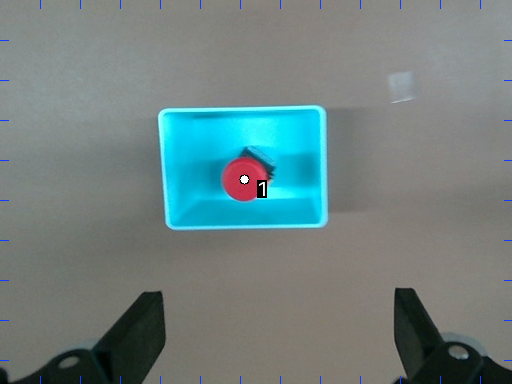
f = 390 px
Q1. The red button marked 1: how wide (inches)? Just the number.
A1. 1.5

